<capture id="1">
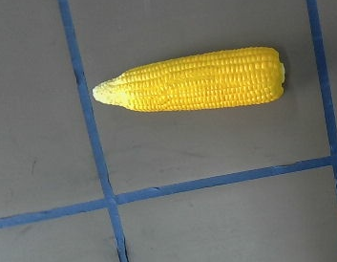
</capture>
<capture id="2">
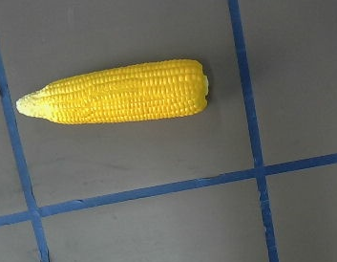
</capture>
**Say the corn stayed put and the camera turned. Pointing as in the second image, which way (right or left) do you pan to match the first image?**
Left

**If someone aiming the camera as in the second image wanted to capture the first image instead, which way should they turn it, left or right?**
Left

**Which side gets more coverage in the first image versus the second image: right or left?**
Left

